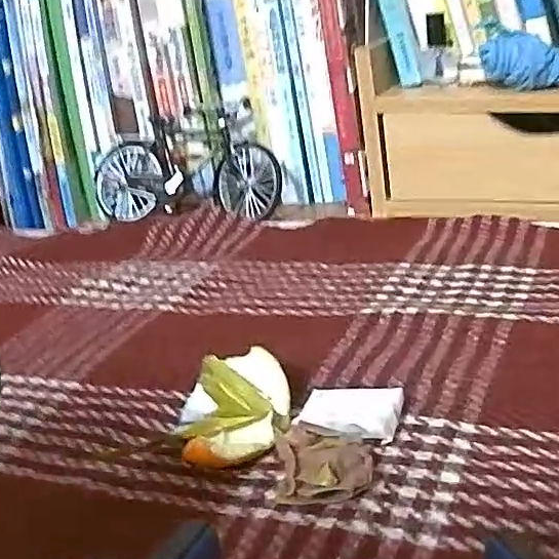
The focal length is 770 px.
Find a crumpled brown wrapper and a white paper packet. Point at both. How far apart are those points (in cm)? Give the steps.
Crumpled brown wrapper: at (322, 468), depth ≈ 29.9 cm
White paper packet: at (355, 411), depth ≈ 31.9 cm
Offset in the image plane ≈ 2.5 cm
Depth offset = 31.9 - 29.9 = 2.0 cm
Distance = √(offset in the image plane² + depth offset²) = √(2.5² + 2.0²) = 3.2 cm
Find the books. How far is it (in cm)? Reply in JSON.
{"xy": [178, 40], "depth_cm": 58.8}
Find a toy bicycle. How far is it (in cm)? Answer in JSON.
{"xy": [189, 175], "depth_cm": 62.1}
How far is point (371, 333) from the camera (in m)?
0.397
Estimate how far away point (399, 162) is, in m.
0.556
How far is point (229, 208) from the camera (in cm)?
60.6
